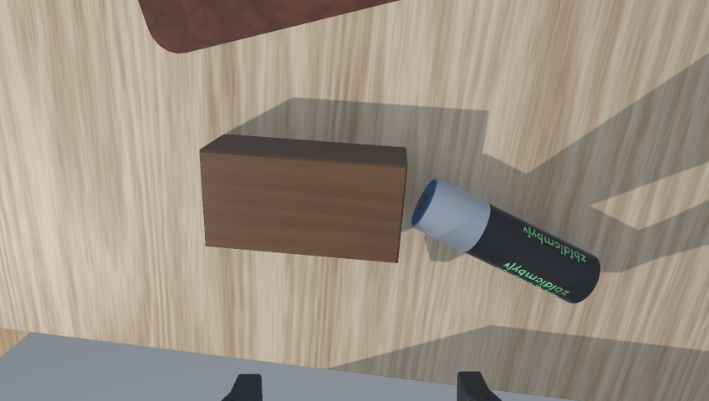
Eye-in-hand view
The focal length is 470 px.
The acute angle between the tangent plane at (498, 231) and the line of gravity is 60°.
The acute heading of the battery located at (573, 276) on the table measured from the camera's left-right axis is 26°.
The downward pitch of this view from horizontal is 69°.
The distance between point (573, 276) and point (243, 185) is 4.9 inches.
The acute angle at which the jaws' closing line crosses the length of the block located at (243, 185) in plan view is 4°.
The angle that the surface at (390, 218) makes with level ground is 0°.
